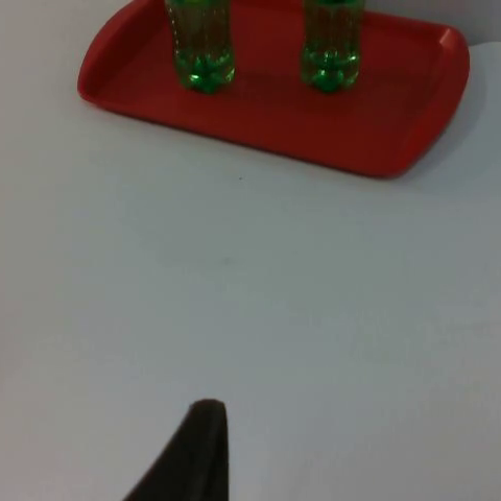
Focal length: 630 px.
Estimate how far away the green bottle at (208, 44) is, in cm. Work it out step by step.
Actual size ~ 5.6 cm
Opposite edges: (175, 47), (231, 43)
Size in pixels = sqrt((231 - 175)**2 + (47 - 43)**2) = 56 px
Depth = focal length * actual size / size in pixels = 630 * 5.6 / 56 = 63.0 cm
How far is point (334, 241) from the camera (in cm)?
52.5
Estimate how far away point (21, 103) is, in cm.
66.5
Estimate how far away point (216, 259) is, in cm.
51.7
